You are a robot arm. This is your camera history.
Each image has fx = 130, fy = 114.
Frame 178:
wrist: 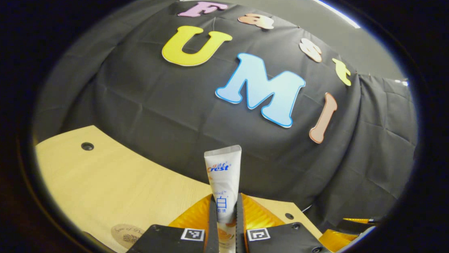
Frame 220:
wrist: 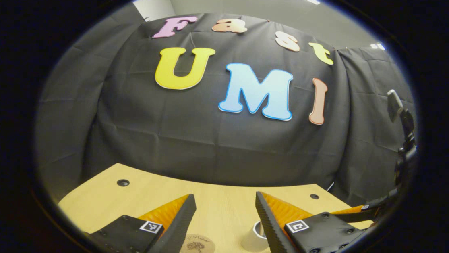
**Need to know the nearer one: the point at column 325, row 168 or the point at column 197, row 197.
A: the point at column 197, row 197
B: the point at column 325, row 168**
A

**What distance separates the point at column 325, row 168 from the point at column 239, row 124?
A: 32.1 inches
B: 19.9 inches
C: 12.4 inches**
A

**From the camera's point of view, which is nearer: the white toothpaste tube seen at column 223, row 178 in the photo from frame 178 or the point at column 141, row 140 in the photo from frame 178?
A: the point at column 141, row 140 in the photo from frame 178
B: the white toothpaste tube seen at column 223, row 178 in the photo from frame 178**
B

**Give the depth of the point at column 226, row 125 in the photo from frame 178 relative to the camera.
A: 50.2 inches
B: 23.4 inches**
B

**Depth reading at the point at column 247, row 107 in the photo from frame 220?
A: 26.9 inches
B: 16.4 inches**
A

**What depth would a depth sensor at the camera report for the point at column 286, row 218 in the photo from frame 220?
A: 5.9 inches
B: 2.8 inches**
B

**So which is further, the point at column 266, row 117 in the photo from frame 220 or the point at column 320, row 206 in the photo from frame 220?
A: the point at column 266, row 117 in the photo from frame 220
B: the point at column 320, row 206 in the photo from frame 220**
A

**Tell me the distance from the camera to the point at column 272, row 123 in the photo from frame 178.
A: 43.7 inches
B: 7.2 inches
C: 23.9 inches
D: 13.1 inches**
C

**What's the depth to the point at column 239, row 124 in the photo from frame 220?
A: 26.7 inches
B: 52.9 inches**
A

